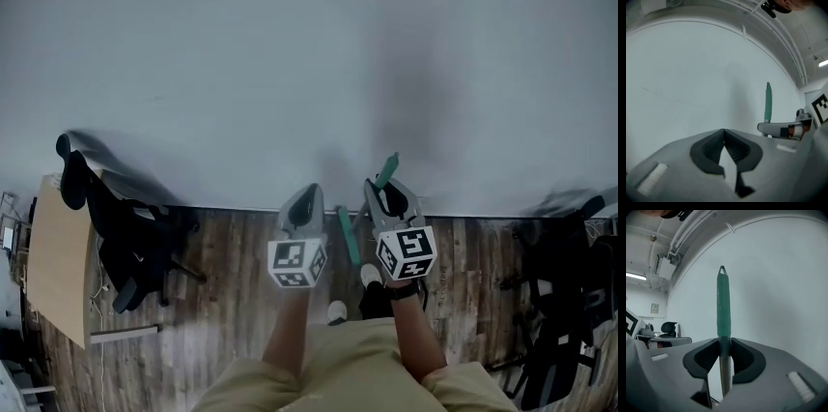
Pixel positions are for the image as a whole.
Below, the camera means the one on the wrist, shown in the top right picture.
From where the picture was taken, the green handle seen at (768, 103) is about 16.4 centimetres away.
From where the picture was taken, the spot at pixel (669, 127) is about 21.2 centimetres away.
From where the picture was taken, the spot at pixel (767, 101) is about 16.6 centimetres away.
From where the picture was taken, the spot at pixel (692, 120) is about 26.7 centimetres away.
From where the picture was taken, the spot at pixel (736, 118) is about 36.5 centimetres away.
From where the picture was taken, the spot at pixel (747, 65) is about 46.8 centimetres away.
